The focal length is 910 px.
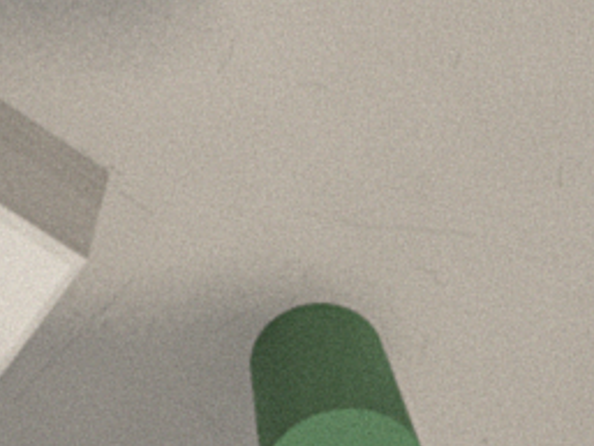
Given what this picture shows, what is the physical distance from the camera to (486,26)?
0.143m

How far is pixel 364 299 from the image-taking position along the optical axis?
0.160 m

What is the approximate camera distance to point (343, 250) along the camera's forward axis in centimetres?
15.6

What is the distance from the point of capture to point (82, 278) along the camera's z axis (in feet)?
0.501

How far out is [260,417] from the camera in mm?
143

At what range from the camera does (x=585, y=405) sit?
0.173 meters

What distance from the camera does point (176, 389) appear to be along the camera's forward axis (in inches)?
6.43

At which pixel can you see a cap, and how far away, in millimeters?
(333, 428), 131 millimeters
